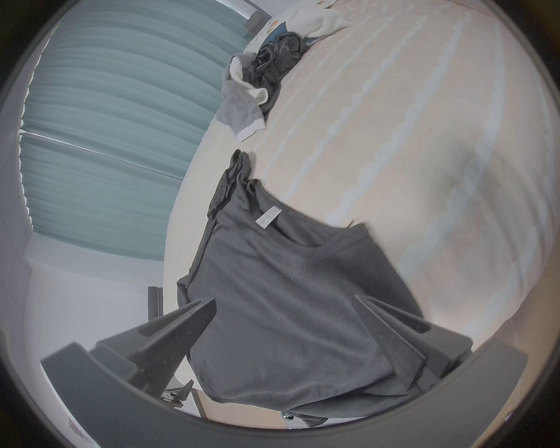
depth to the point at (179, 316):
6.1 cm.
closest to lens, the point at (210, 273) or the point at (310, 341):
The point at (310, 341).
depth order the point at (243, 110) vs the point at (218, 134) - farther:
The point at (218, 134).
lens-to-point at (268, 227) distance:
19.0 cm.
